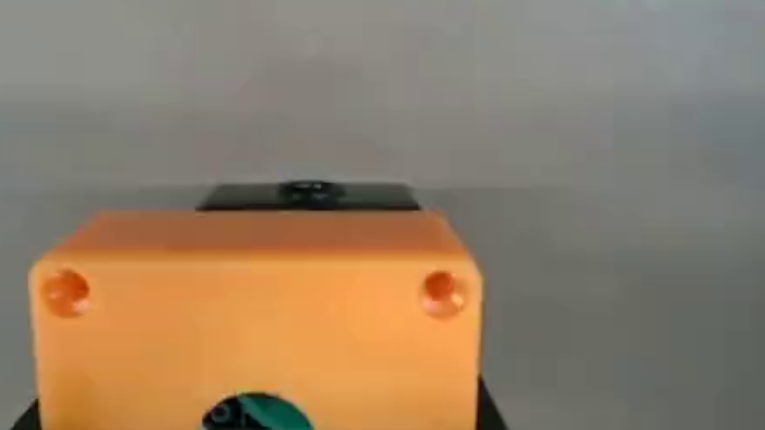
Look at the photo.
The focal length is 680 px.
Query: Fingertips to the orange button box seen at [257, 345]: how far? I need it in inches. Answer in JSON.
Result: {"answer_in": 1.8}
Query: How far apart are the jaw tips and the green button seen at [258, 416]? I need it in inches. Answer in JSON.
Result: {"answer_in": 0.3}
